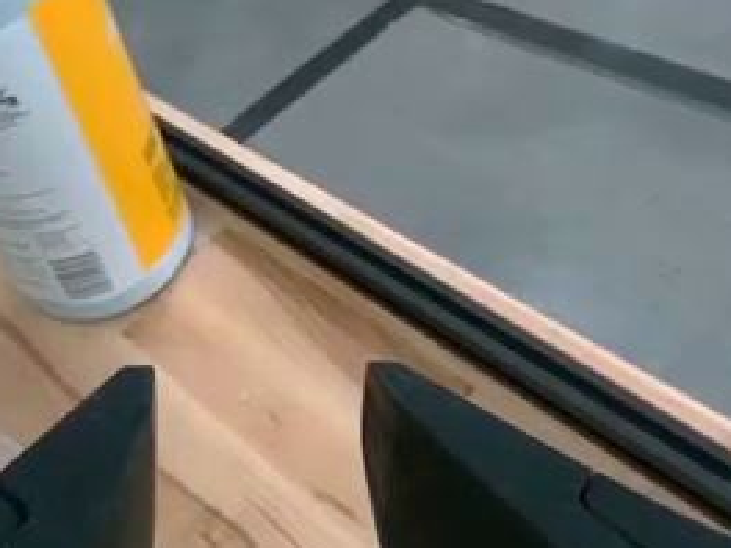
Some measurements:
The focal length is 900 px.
Q1. Am I right that pixel [657, 264] is closer to the camera than pixel [98, 70], or not? (Y/N)
A1. N

Q2. What is the direct line distance between pixel [98, 70] and pixel [341, 399]?
A2. About 18.7 centimeters, straight-line.

Q3. Pixel [341, 399]: less than 94 centimeters from camera? (Y/N)
A3. Y

Q4. How far is pixel [657, 264] located from pixel [29, 23]?
A4. Around 130.7 centimeters.

Q5. In this photo, does pixel [657, 535] lie less than 14 centimeters from the point the shot was taken from? (Y/N)
A5. Y

Q6. please estimate depth for pixel [461, 125]
A6. Looks like 177.0 centimeters.

Q7. Find which of pixel [29, 23] and pixel [45, 491] lies farther from the camera.
A7. That would be pixel [29, 23].

